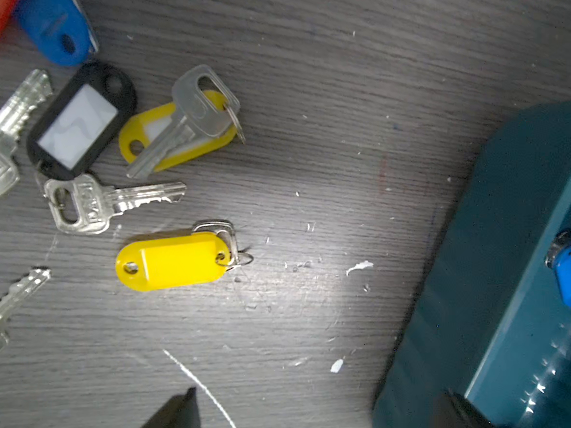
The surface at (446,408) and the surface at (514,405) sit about 20.7 cm from each other.
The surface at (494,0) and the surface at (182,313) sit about 20.7 cm from each other.
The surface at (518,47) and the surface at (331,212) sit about 12.2 cm from each other.
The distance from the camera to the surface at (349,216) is 16.7 cm.
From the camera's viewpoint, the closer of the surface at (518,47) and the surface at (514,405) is the surface at (518,47).
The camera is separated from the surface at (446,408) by 8.3 cm.
